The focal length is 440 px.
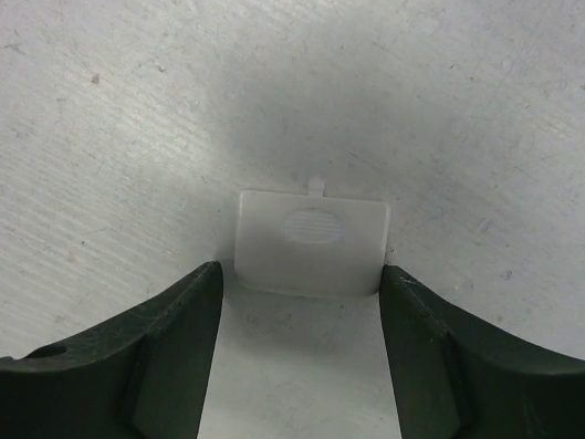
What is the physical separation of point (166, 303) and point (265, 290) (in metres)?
0.05

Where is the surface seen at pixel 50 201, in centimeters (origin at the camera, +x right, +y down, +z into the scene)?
(-8.0, -0.6, 14.7)

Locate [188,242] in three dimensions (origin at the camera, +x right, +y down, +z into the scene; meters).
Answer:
(-0.035, 0.008, 0.149)

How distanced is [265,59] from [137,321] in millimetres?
80

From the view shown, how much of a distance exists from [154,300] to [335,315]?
7.1 centimetres

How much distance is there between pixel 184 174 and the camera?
14.1 centimetres

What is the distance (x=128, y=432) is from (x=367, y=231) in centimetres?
9.2

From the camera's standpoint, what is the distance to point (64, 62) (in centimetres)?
13.0

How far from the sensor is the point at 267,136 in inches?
5.30

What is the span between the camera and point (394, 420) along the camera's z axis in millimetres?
173

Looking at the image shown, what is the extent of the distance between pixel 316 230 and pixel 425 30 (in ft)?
0.22

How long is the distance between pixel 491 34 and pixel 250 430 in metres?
0.17

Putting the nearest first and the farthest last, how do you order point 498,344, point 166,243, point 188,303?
point 498,344 → point 188,303 → point 166,243

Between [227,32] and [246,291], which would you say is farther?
[246,291]

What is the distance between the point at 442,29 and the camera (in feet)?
0.40

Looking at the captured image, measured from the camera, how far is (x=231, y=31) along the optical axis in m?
0.12

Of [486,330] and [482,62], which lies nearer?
[486,330]

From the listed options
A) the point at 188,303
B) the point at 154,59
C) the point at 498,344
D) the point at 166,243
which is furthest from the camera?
the point at 166,243

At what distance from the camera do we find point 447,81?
0.414 feet

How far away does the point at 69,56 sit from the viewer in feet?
0.43

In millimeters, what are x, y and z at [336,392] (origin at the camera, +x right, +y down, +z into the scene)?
(17, 67, 169)

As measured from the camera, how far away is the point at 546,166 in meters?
0.13

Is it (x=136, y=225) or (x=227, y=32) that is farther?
(x=136, y=225)
